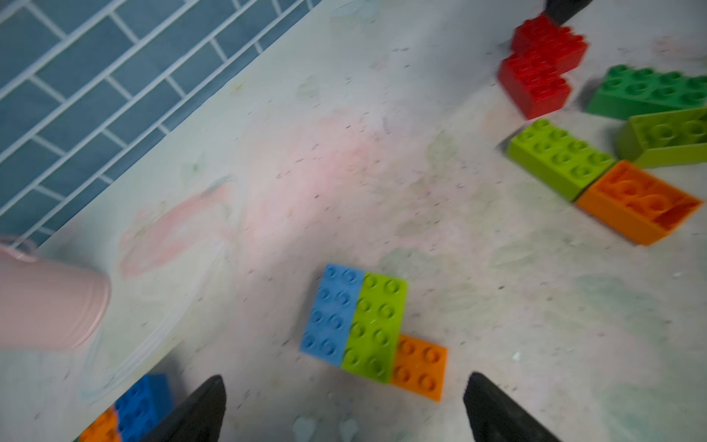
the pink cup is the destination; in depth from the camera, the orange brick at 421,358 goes farther
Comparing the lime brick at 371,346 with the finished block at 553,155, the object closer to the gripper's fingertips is the lime brick.
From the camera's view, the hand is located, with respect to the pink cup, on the right.
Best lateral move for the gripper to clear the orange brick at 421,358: left.
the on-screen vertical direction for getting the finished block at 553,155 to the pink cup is down
